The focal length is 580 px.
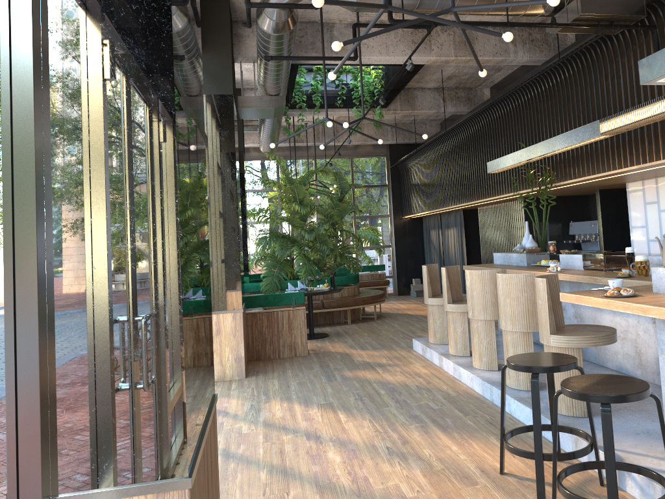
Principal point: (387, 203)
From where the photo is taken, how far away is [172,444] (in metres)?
1.75

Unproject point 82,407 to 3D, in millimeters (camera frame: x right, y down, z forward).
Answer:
(-902, 602, 1704)

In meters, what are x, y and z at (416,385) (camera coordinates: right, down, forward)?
(0.29, 1.82, 5.76)

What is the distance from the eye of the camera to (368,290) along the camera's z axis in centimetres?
1185

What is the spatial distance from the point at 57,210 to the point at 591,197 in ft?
29.9

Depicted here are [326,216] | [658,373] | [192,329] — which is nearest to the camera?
[192,329]

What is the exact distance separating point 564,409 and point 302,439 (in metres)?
1.95

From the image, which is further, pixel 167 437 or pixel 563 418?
pixel 563 418

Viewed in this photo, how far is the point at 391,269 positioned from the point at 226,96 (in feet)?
30.8

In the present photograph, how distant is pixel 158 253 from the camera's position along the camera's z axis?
5.85 ft

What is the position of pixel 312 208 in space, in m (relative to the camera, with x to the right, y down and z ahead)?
(-1.42, 0.09, 10.93)

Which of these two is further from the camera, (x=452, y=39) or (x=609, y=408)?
(x=452, y=39)

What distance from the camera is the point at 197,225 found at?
2323 millimetres

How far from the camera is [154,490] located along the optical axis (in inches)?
67.7

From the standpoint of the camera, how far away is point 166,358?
1.76 m

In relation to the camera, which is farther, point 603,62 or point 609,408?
point 603,62

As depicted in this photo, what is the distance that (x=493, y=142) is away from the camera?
929 centimetres

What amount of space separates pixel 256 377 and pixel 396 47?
4656 mm

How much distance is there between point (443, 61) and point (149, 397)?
23.6ft

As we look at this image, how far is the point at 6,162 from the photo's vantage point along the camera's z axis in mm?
1616

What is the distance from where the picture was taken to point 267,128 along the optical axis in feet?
32.8

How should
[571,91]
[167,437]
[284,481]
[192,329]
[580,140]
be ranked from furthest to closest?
[571,91] > [580,140] > [284,481] > [192,329] > [167,437]

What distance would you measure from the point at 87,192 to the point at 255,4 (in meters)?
3.27
